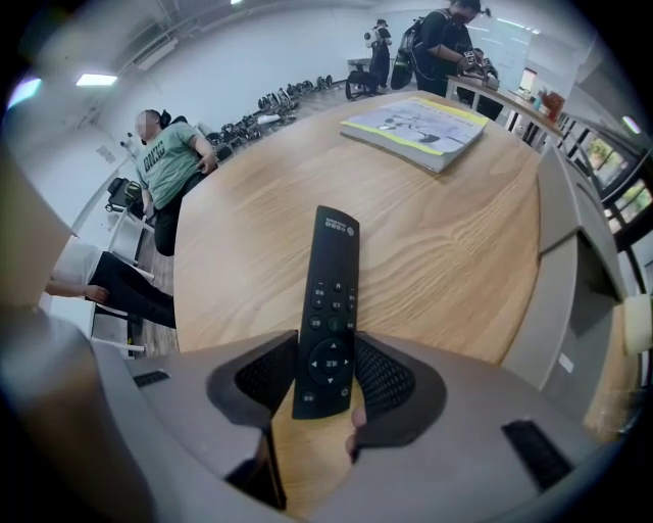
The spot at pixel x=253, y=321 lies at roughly 0.129 metres from the camera.
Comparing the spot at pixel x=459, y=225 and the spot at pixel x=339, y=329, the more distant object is the spot at pixel x=459, y=225.
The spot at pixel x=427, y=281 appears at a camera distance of 0.112 metres.
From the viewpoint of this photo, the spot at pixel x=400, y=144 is 0.165 metres away.
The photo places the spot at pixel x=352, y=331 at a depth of 0.101 metres.
